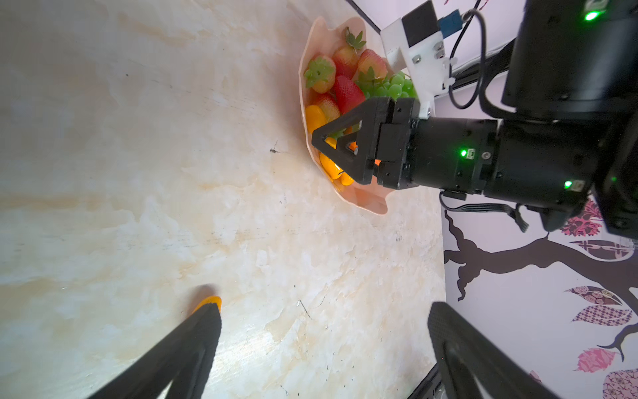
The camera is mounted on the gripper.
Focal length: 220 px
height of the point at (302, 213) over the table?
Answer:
0.0 centimetres.
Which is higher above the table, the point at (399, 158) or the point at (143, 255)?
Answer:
The point at (399, 158).
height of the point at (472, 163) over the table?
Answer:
19.1 centimetres.
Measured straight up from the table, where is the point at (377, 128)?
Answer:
13.8 centimetres.
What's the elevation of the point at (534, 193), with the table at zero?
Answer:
22.2 centimetres.
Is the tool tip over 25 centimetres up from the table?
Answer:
No.
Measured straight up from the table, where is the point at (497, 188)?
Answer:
20.3 centimetres.
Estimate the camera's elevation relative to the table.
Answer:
22.9 centimetres.
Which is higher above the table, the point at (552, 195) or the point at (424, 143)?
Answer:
The point at (552, 195).
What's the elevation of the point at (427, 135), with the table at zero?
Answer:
16.5 centimetres.
